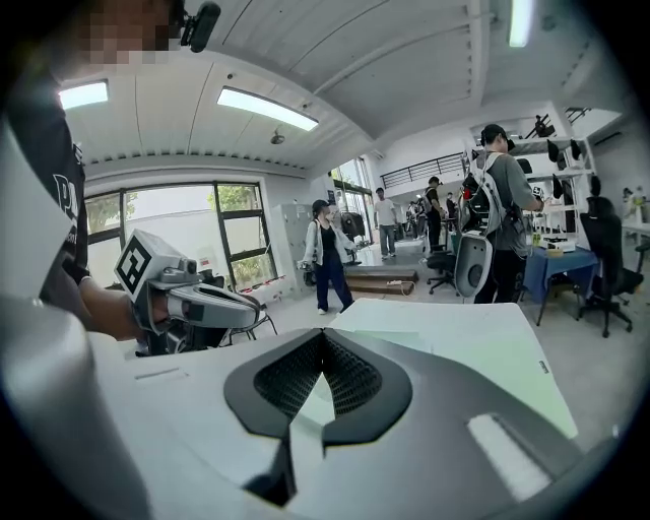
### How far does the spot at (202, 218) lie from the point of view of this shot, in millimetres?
Roughly 2291 millimetres

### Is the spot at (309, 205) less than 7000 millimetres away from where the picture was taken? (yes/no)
Yes

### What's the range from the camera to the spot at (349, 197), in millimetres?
Roughly 5183 millimetres

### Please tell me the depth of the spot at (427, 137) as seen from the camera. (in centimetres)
Roughly 495 centimetres

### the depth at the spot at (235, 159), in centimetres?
Roughly 231 centimetres

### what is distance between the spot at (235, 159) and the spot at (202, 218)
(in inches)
Roughly 49 inches

